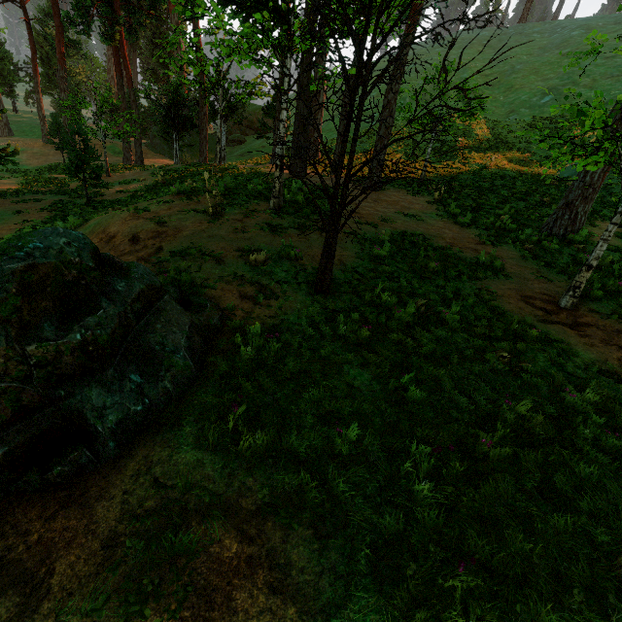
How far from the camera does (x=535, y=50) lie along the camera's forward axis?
143 feet

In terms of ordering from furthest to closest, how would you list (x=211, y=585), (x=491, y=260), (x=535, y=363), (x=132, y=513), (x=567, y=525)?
(x=491, y=260)
(x=535, y=363)
(x=567, y=525)
(x=132, y=513)
(x=211, y=585)

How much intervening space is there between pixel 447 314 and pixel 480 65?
54540 millimetres

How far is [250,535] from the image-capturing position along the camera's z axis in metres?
2.62

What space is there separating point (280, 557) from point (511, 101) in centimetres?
4466

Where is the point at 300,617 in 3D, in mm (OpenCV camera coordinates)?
(-74, 2209, 2240)

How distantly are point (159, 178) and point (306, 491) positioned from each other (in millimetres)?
20492

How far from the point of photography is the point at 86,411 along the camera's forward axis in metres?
3.12

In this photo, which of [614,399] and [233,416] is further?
[614,399]

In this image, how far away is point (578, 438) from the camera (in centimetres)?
365

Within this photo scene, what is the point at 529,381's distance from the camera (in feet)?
14.6

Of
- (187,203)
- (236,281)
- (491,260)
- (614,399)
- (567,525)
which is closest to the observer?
(567,525)

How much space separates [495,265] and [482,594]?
762cm

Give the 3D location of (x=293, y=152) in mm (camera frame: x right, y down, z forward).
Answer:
(-993, -8774, 17172)

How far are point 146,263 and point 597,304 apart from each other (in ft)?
33.0

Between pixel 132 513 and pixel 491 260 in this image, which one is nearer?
pixel 132 513

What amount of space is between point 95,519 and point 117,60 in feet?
128

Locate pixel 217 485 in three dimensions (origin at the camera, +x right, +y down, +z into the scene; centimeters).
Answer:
(-88, 164, 293)

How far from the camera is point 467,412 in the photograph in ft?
12.9

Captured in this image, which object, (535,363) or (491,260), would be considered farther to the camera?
(491,260)

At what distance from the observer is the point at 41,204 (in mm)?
16750

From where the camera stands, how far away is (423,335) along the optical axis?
200 inches

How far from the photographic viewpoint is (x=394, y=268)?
24.3ft
